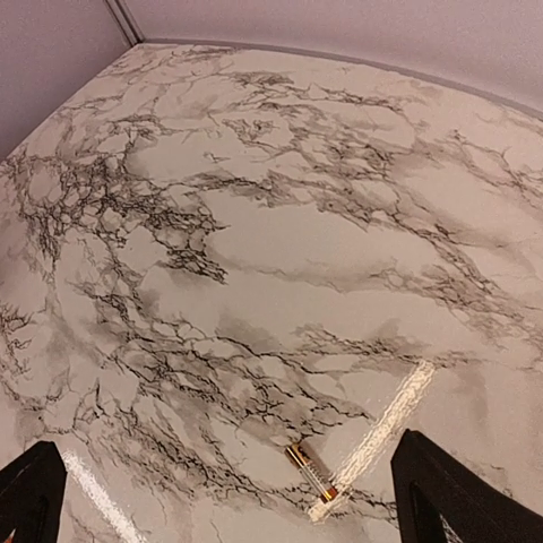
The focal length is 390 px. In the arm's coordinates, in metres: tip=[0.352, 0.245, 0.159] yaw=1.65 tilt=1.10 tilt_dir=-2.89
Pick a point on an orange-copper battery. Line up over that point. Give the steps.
Orange-copper battery: pixel (300, 458)
Spot straight below the gripper: (305, 485)
Offset right in the image ~ -0.001 m
Offset up in the image ~ 0.017 m
Image right, in the arm's axes = (cos(yaw), sin(yaw)) = (cos(1.65), sin(1.65)) = (-0.079, 0.997)
Image up, in the arm's axes = (-sin(yaw), cos(yaw)) = (-0.997, -0.079)
Move = offset right * image right + offset up * image up = -0.001 * (-0.079, 0.997) + 0.017 * (-0.997, -0.079) = (-0.017, -0.002) m
New position = tip + move = (0.352, 0.245) + (-0.017, -0.002) = (0.335, 0.243) m
Distance to move = sqrt((-0.017)**2 + (-0.002)**2) = 0.017 m
Lined up already (within 0.02 m)? 0.017 < 0.02, so yes
